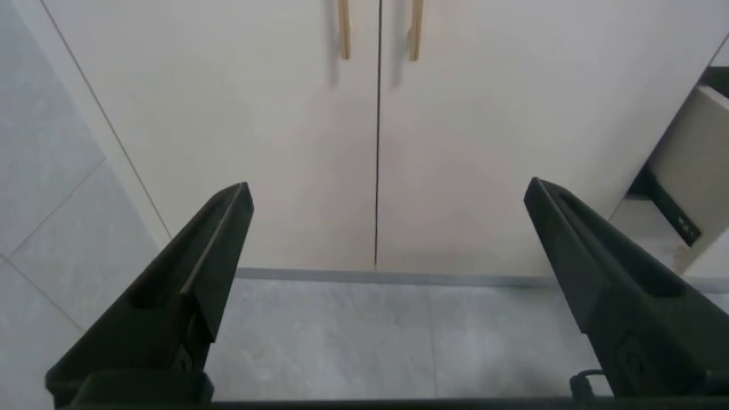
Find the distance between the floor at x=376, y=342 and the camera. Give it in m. 0.771 meters
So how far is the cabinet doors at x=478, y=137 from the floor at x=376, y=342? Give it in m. 0.466 meters
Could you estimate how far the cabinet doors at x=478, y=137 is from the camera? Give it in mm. 543 millimeters
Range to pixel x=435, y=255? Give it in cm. 73.3 centimeters
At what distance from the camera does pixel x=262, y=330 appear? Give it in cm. 79.2 centimeters
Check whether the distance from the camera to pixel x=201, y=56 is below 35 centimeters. no
